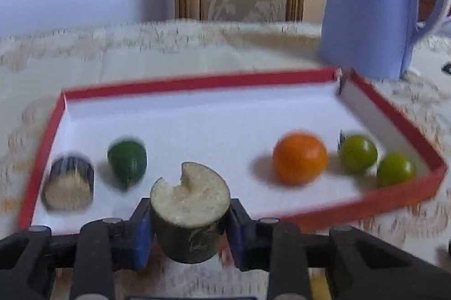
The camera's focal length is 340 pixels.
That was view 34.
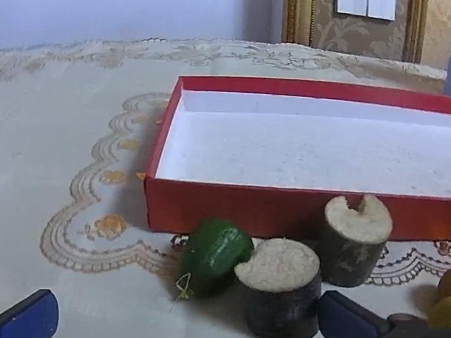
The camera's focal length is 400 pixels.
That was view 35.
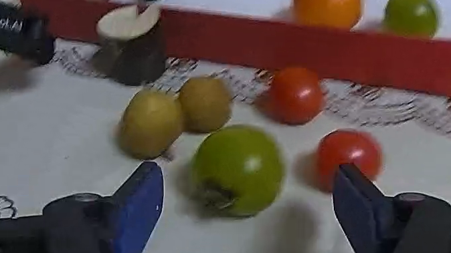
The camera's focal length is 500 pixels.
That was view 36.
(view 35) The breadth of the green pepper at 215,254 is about 3 cm.
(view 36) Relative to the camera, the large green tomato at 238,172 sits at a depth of 17 cm.
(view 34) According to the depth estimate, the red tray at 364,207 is 20 cm from the camera.
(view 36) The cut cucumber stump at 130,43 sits 25 cm from the camera.
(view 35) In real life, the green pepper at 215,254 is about 4 cm long.
